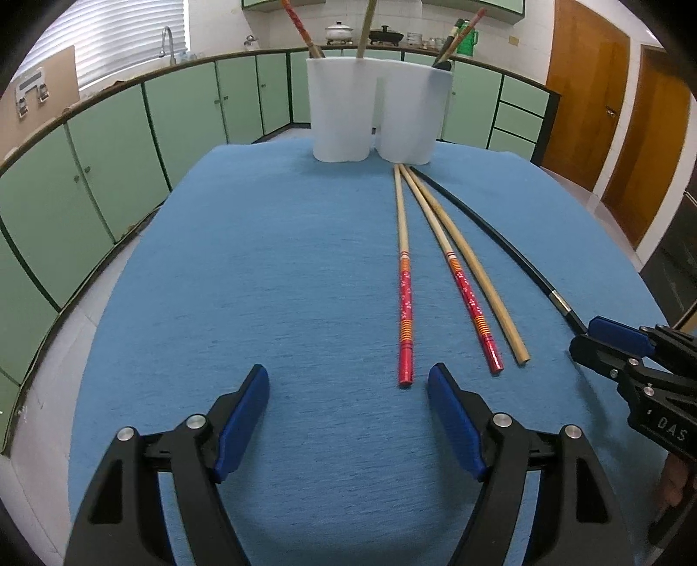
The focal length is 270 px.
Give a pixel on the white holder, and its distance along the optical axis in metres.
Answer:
(343, 110), 0.218 metres

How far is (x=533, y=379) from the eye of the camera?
0.381 ft

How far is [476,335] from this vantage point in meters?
0.135

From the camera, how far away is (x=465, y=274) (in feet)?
0.538

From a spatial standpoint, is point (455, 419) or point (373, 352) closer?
point (455, 419)

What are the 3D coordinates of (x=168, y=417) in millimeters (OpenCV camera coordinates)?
(-90, 60, 100)

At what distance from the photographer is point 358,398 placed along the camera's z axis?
11.4 centimetres

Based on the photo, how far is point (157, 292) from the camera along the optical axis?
14.9 cm

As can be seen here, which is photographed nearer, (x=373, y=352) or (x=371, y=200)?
(x=373, y=352)

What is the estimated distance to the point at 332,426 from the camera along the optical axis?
105 mm

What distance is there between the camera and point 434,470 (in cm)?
9.2

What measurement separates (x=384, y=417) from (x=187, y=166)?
1609 millimetres

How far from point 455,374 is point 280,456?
9.0cm

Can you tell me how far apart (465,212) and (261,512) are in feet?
0.828

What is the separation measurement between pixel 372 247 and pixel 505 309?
9.5 centimetres

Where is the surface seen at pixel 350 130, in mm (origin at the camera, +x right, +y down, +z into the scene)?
(1, -172, 239)

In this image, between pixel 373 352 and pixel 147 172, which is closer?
pixel 373 352

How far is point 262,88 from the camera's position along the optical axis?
1.431 m
